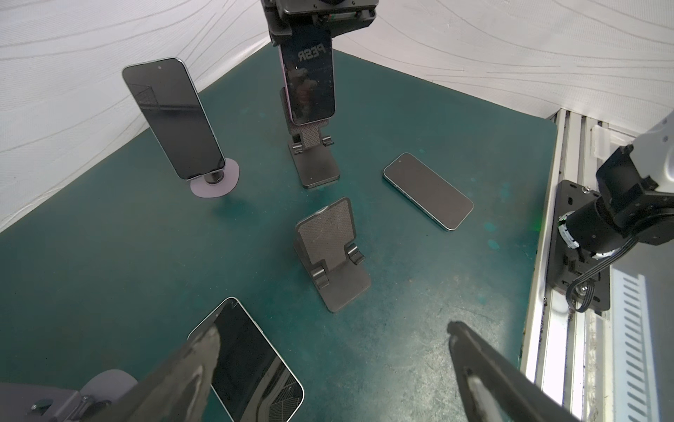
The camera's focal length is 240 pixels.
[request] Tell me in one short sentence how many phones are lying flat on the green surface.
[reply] Two phones are lying flat on the surface.
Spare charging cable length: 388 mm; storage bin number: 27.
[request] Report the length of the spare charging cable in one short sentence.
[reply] The spare charging cable is 388 mm long.
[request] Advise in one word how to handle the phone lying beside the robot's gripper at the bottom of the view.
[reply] Gently
[request] Along the optical axis, what's the offset from the spot at <310, 81> to the spot at <222, 183>? Give it in centimetres.
[reply] 9.4cm
[request] Measure the straight-line distance from the empty folding stand at <330, 256> to the spot at <222, 183>. Give it in centimetres.
[reply] 24.9cm
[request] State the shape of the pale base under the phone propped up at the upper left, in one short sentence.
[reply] The base is round.
[request] If I'm looking through this camera, how far away is the empty folding stand at <330, 256>? Give it in centimetres.
[reply] 29.0cm
[request] How far is the spot at pixel <72, 345> from me, looking through this camera? Give it in centimetres.
[reply] 29.5cm
